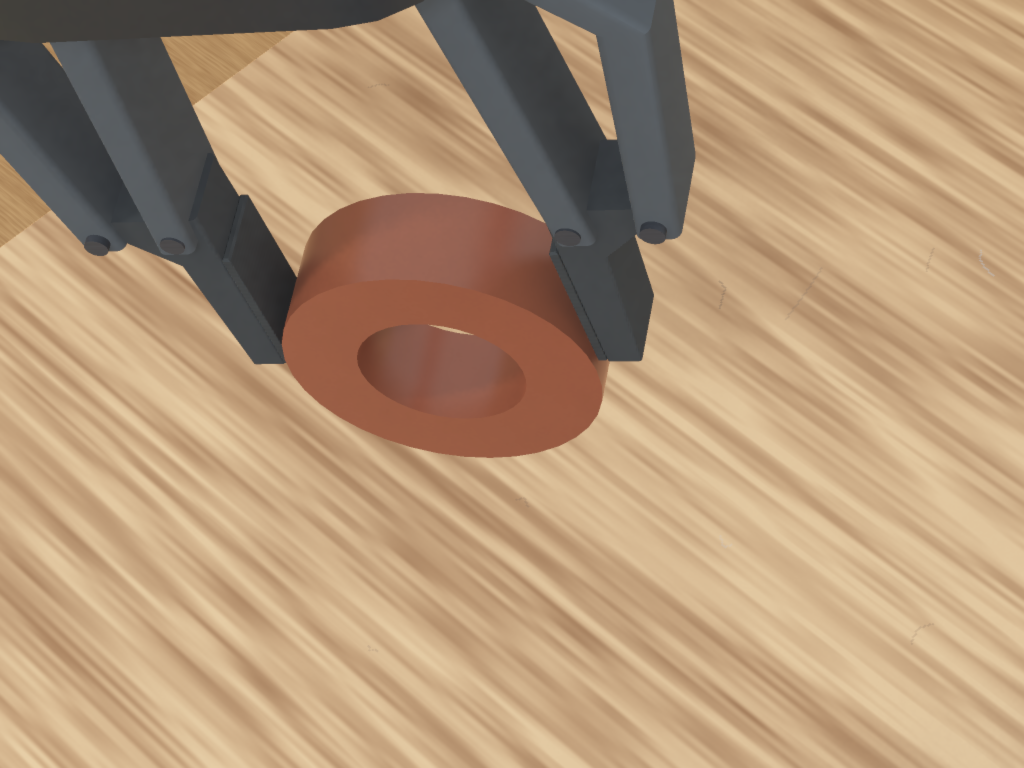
Q1. Looking at this photo, what's the depth of the surface at (433, 529)?
A1. About 82.5 cm.

Q2. what is distance of the surface at (435, 400) to the camera
A2. About 56.9 cm.

Q3. farther from camera: the surface at (473, 363) or the surface at (230, 168)?
A3. The surface at (230, 168).

Q4. What depth does the camera see the surface at (411, 765) at?
A4. About 77.9 cm.

Q5. Give the 3D distance separating the surface at (306, 452) and the surface at (230, 168).
A5. About 11.5 cm.

Q6. What's the range from the camera to the surface at (586, 407)?
A6. About 55.5 cm.

Q7. So how far is the surface at (411, 765) from the surface at (433, 529)?
A7. About 7.5 cm.

